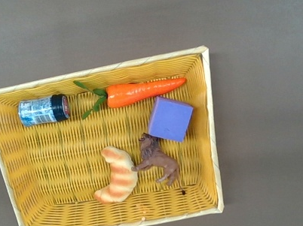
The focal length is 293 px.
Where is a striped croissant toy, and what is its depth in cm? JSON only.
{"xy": [116, 174], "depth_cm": 54.7}
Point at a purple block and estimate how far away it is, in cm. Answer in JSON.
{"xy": [169, 119], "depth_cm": 48.7}
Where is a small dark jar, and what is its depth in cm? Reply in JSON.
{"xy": [41, 109], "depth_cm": 50.2}
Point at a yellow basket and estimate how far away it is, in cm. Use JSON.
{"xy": [7, 160], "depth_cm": 53.5}
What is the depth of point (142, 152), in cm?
53.7
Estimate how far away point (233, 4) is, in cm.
49.5
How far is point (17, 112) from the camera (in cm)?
55.2
